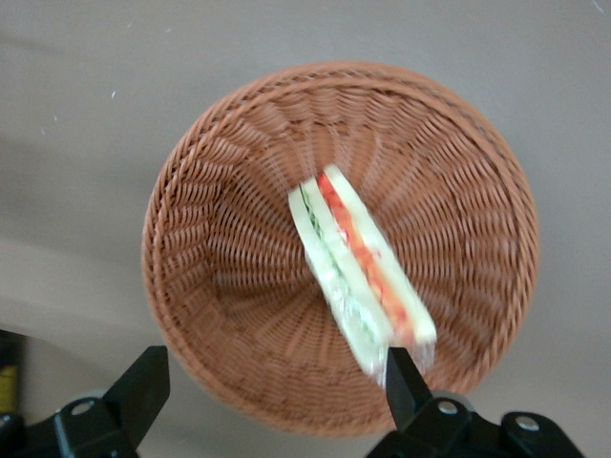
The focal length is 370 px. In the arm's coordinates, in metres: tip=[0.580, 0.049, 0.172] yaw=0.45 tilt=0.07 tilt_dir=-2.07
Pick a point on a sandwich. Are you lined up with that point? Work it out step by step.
Sandwich: pixel (361, 277)
Going straight down, the gripper lands at: (303, 258)
Offset right in the picture ≈ 0.041 m
Offset up in the picture ≈ 0.010 m, after correcting for the viewing angle (in raw pixels, the point is below the landing spot)
Picture right, in the arm's axes = (cos(yaw), sin(yaw)) = (cos(0.45), sin(0.45)) = (0.900, 0.435)
Picture up, in the arm's axes = (-sin(yaw), cos(yaw)) = (-0.435, 0.900)
Move = offset right × picture right + offset up × picture up = 0.041 × (0.900, 0.435) + 0.010 × (-0.435, 0.900) = (0.033, 0.027) m
Target = tip + move = (0.580, 0.049) + (0.033, 0.027) = (0.613, 0.076) m
Distance to move = √(0.033² + 0.027²) = 0.043 m
Lined up (within 0.02 m)? 0.043 ≥ 0.02, so no
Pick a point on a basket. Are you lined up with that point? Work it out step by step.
Basket: pixel (205, 286)
Going straight down, the gripper lands at: (303, 258)
Offset right in the picture ≈ -0.085 m
Offset up in the picture ≈ -0.027 m
Picture right, in the arm's axes = (cos(yaw), sin(yaw)) = (cos(0.45), sin(0.45)) = (0.900, 0.435)
Picture up, in the arm's axes = (-sin(yaw), cos(yaw)) = (-0.435, 0.900)
Move = offset right × picture right + offset up × picture up = -0.085 × (0.900, 0.435) + (-0.027) × (-0.435, 0.900) = (-0.065, -0.061) m
Target = tip + move = (0.580, 0.049) + (-0.065, -0.061) = (0.515, -0.012) m
Distance to move = √((-0.065)² + (-0.061)²) = 0.089 m
Lined up (within 0.02 m)? 0.089 ≥ 0.02, so no
